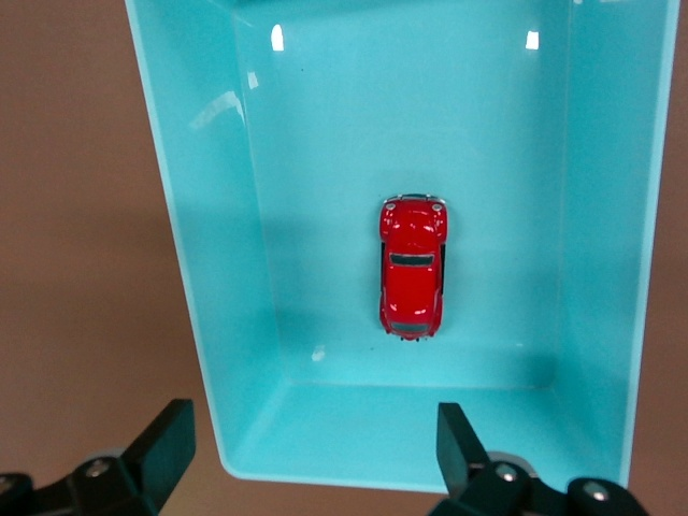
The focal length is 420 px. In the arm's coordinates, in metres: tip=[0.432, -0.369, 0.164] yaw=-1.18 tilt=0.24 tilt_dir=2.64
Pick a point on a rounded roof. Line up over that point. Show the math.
Rounded roof: at (411, 288)
Where the gripper would land: (370, 281)
Offset right in the picture ≈ 0.031 m
Offset up in the picture ≈ 0.008 m
Picture right, in the arm's axes = (cos(yaw), sin(yaw)) = (cos(-1.18), sin(-1.18)) = (0.381, -0.925)
Picture up, in the arm's axes = (-sin(yaw), cos(yaw)) = (0.925, 0.381)
Move = offset right * picture right + offset up * picture up = 0.031 * (0.381, -0.925) + 0.008 * (0.925, 0.381) = (0.019, -0.026) m
New position = tip + move = (0.432, -0.369) + (0.019, -0.026) = (0.451, -0.395) m
Length of the move = sqrt(0.019^2 + (-0.026)^2) = 0.032 m
Lined up before moving (within 0.02 m)? 0.032 >= 0.02, so no
